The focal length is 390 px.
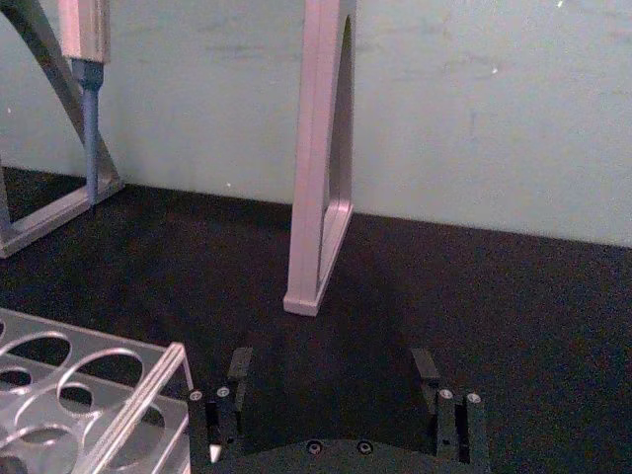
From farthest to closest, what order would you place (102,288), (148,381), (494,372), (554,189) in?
1. (554,189)
2. (102,288)
3. (494,372)
4. (148,381)

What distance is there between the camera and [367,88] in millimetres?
371

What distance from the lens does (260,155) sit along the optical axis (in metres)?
0.436

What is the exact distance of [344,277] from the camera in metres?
0.332

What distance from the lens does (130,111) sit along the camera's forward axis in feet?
1.453

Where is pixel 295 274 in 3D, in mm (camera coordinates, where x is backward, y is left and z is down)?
(-284, 13, 27)

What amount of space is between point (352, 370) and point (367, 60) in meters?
0.274

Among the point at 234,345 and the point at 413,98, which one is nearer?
the point at 234,345

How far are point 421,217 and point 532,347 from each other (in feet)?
0.619

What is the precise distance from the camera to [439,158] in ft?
1.279

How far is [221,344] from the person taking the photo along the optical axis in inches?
10.43

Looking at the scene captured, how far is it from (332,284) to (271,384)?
0.108 metres

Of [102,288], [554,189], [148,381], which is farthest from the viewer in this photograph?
[554,189]

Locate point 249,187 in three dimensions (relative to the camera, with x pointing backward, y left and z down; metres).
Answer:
(-0.460, 0.076, -0.059)

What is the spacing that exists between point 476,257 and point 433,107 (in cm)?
14.8

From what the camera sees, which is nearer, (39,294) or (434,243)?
(39,294)

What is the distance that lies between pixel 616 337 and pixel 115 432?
32.4cm

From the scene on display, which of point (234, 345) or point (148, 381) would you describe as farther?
point (234, 345)

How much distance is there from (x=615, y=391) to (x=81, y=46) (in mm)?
399

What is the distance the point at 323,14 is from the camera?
0.742 feet

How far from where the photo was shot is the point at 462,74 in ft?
1.145

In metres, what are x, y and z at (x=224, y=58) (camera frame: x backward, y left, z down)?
(-0.391, 0.090, -0.181)

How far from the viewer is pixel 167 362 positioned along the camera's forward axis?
0.502 ft
